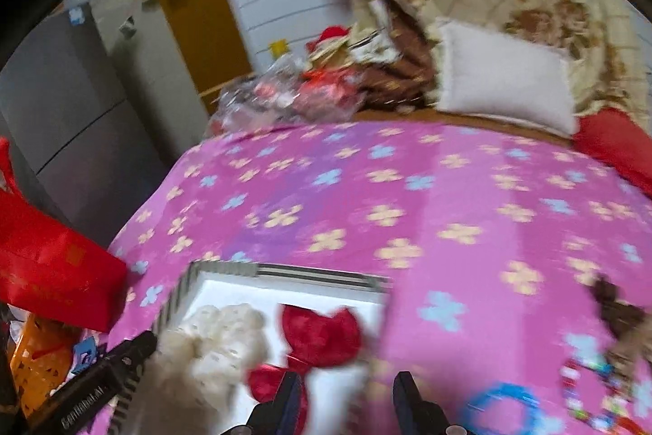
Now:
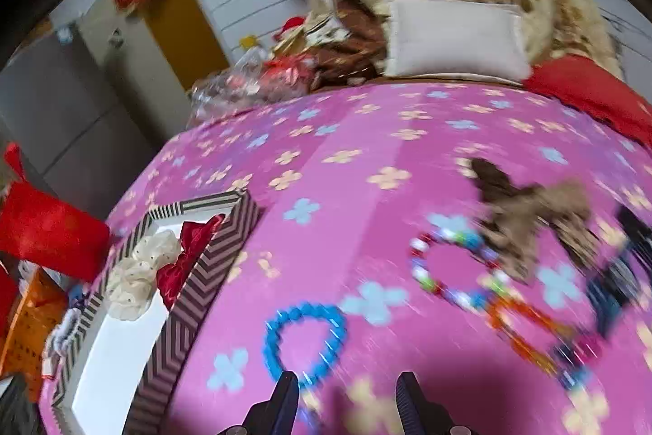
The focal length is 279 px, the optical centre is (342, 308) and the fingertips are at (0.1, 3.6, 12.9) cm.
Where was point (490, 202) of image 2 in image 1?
[607, 320]
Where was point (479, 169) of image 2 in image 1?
[603, 289]
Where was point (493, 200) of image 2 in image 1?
[609, 319]
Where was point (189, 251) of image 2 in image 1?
[309, 358]
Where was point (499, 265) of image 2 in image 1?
[621, 390]
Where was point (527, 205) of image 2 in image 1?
[639, 334]
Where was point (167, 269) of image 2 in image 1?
[266, 373]
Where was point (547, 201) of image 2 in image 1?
[651, 330]
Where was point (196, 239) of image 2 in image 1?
[318, 341]
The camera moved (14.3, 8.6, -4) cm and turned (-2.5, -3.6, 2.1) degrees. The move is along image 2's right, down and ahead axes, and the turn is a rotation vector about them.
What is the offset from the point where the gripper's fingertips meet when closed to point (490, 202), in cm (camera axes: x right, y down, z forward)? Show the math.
Match in image 1: (607, 320)
Lens distortion: too large to triangulate
Estimated depth ≈ 19.7 cm
Right of the camera ≈ 12.3 cm
Down from the camera ≈ -8.9 cm
Offset = (right, down, depth) - fingertips = (12.3, -8.9, 19.7) - (0.1, 3.6, 12.9) = (12.2, -12.5, 6.8) cm
Between the fingers? no
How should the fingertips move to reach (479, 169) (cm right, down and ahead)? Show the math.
Match in image 1: (603, 289)
Lens distortion: too large to triangulate
Estimated depth ≈ 19.7 cm
Right of the camera ≈ 11.7 cm
Down from the camera ≈ -11.9 cm
Offset = (right, down, depth) - fingertips = (11.7, -11.9, 19.7) - (0.1, 3.6, 12.9) = (11.6, -15.5, 6.8) cm
Between the fingers? no
